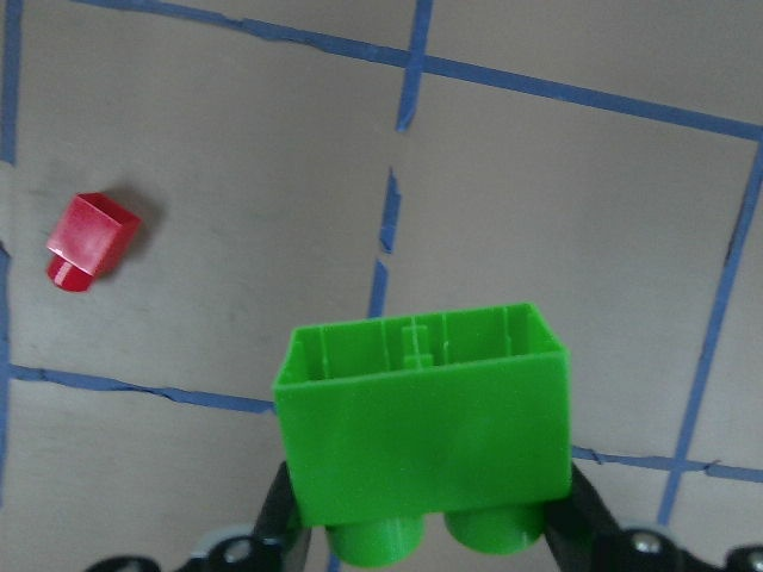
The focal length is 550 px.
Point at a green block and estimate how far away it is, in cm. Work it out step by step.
Position in the image: (414, 416)
Edge pixels: (286, 450), (569, 422)
Size in pixels = √((569 - 286)² + (450 - 422)²) = 284 px
Actual size ≈ 6.0 cm
Depth = focal length · actual size / size in pixels = 550 · 6.0 / 284 = 11.6 cm
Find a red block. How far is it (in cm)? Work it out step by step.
Position in the image: (91, 237)
Edge pixels: (60, 286), (114, 201)
Size in pixels = √((114 - 60)² + (286 - 201)²) = 101 px
Actual size ≈ 6.0 cm
Depth = focal length · actual size / size in pixels = 550 · 6.0 / 101 = 32.7 cm
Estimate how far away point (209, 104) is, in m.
0.339
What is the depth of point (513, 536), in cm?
12.8
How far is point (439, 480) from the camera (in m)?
0.121
